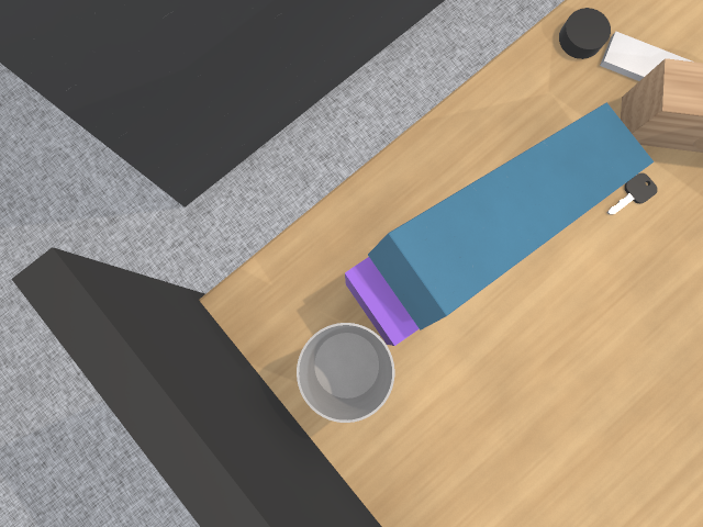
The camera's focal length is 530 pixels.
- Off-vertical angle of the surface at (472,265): 68 degrees
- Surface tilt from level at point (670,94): 0 degrees
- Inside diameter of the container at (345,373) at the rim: 5 cm
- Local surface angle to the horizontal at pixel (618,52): 0 degrees
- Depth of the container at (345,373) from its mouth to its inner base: 8 cm
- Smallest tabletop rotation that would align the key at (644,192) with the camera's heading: 53 degrees
